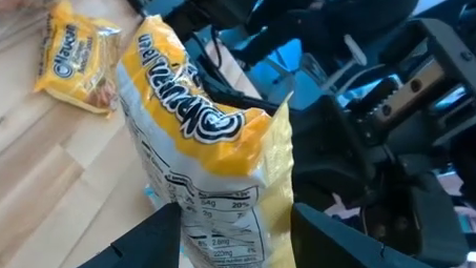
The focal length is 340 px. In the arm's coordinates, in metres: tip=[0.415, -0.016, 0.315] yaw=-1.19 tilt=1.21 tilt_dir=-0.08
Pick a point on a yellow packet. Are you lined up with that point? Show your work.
Yellow packet: at (80, 45)
Spot straight below the gripper: (235, 220)
Error right in the image ≈ 0.010 m, after correcting for the viewing angle (in raw pixels, the point is left of the landing spot)
Error up in the image ≈ 0.319 m
Image right, in the arm's axes = (cos(yaw), sin(yaw)) = (cos(-1.19), sin(-1.19)) = (0.372, -0.928)
Image up, in the arm's axes = (-sin(yaw), cos(yaw)) = (0.928, 0.372)
Move = error right · image right + error up · image up = 0.010 · (0.372, -0.928) + 0.319 · (0.928, 0.372) = (0.300, 0.109) m
New position = tip + move = (0.415, -0.016) + (0.300, 0.109) = (0.715, 0.093) m
Distance to move = √(0.300² + 0.109²) = 0.319 m
Lined up (within 0.02 m)? 0.319 ≥ 0.02, so no
